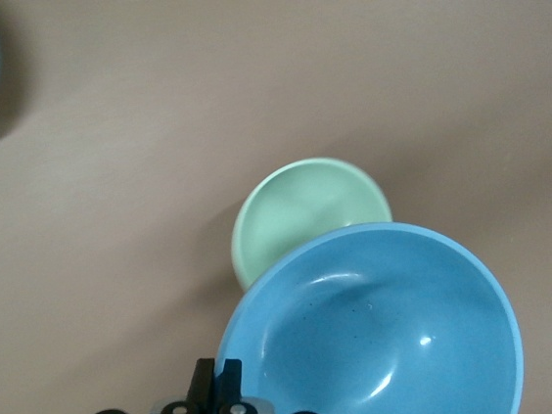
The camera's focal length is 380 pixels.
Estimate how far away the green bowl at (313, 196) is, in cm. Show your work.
Actual size ≈ 12.4 cm
Opposite edges: (232, 243), (370, 178)
Apparent size = sqrt((370 - 232)^2 + (243 - 178)^2) = 153 px
Distance from the camera = focal length * actual size / apparent size = 380 * 12.4 / 153 = 30.8 cm
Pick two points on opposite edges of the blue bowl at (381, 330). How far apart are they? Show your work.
Actual size ≈ 13.0 cm
Opposite edges: (252, 287), (521, 386)
Apparent size = sqrt((521 - 252)^2 + (386 - 287)^2) = 287 px
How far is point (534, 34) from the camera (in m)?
0.37
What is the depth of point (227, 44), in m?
0.33
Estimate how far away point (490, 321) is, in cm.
17.0
